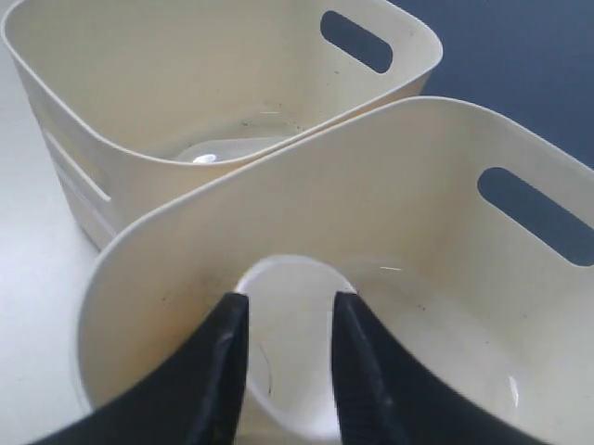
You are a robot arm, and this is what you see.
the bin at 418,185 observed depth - 30 cm.
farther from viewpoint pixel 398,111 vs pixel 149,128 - Pixel 149,128.
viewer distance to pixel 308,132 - 22 cm.
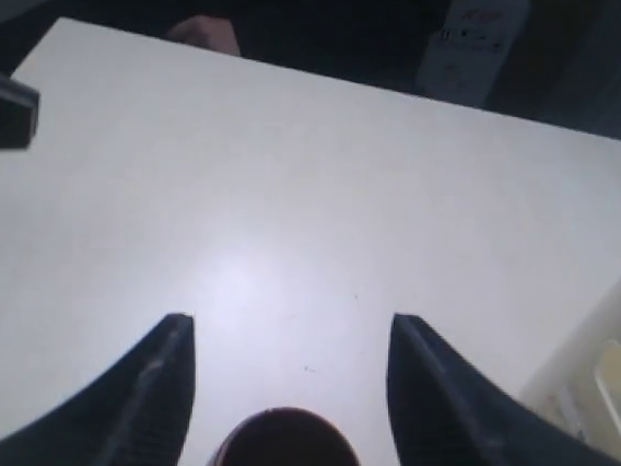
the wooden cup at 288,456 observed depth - 27 cm.
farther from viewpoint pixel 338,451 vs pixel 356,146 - Pixel 356,146.
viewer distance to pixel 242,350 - 36 cm.
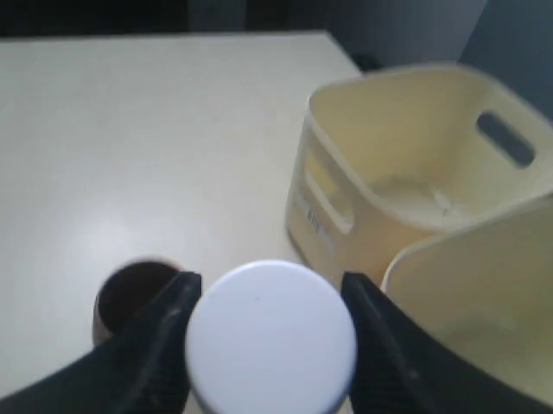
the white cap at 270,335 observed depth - 8 cm.
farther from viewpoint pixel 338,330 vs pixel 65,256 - Pixel 65,256.
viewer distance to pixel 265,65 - 71 cm.
